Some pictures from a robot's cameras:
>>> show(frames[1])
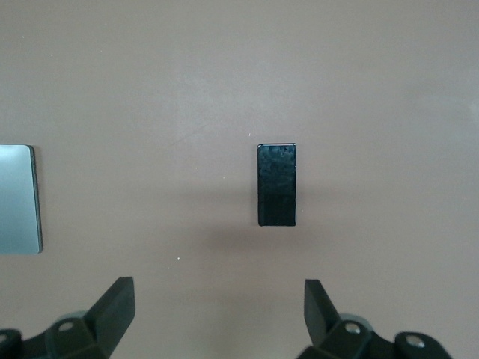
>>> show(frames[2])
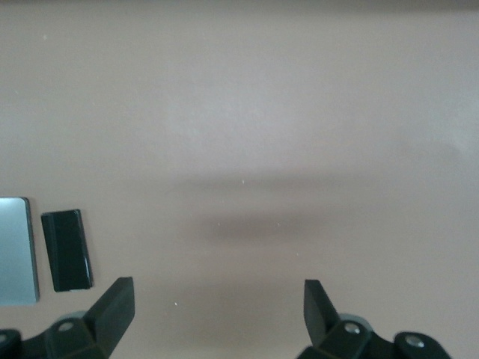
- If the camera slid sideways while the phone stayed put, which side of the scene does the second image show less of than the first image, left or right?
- left
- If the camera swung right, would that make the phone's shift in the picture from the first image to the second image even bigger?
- yes
